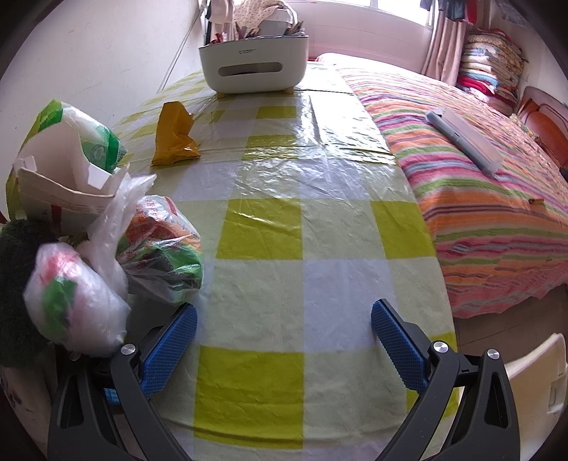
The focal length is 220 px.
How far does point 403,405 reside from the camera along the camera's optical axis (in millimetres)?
79

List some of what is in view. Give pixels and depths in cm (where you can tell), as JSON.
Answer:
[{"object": "cream bin", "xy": [536, 369]}, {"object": "striped bedspread", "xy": [479, 184]}, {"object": "crumpled yellow wrapper", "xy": [173, 135], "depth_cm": 19.2}]

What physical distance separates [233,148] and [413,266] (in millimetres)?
204

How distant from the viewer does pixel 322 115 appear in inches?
10.70

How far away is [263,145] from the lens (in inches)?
8.56

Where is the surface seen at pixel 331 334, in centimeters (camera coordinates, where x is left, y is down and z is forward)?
(-2.5, 5.0, 10.7)

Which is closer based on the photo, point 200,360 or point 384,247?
point 200,360

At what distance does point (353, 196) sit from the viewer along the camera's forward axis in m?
0.168

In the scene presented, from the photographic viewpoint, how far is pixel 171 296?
0.088 m

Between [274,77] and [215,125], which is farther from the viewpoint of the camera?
[274,77]

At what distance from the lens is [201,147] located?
224 mm

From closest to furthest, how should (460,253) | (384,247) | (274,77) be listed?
(384,247)
(460,253)
(274,77)

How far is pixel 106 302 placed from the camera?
6.0 cm

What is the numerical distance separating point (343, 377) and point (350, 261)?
0.234ft

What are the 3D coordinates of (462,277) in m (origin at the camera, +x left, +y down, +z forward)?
(-0.281, 0.056, 0.256)

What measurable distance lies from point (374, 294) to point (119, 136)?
0.470 meters

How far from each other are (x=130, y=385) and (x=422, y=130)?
396 mm

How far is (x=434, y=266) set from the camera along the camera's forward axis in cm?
12.8
